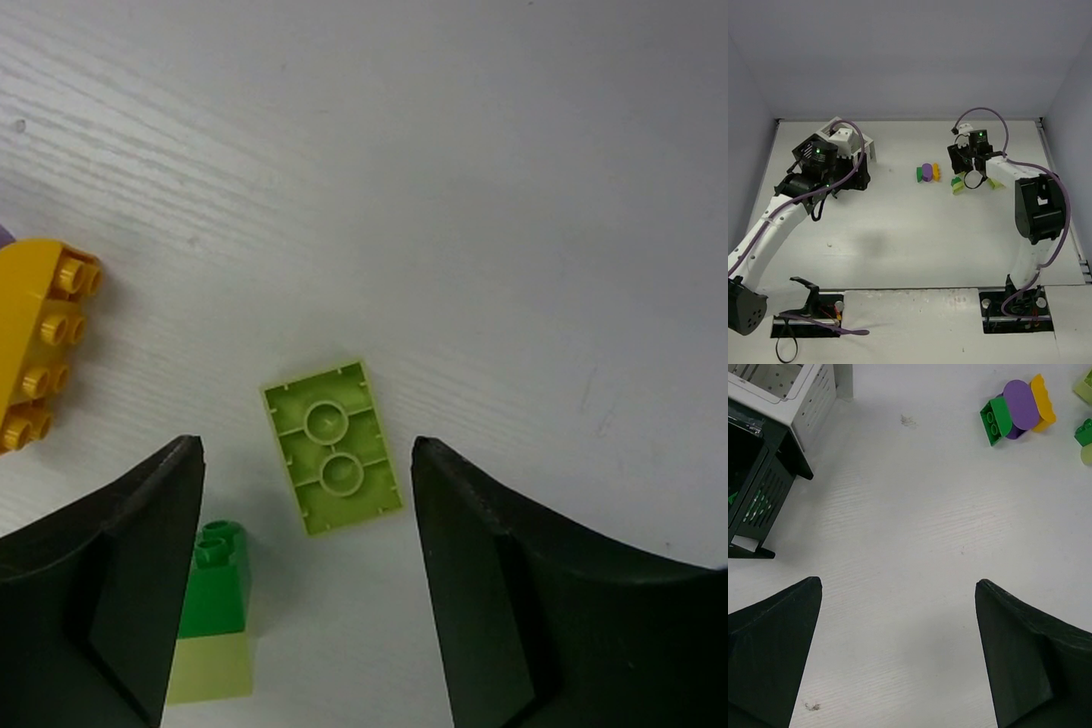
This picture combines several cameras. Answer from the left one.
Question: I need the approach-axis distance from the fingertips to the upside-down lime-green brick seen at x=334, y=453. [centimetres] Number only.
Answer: 1.4

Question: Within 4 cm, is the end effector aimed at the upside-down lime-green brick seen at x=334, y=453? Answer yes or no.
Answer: yes

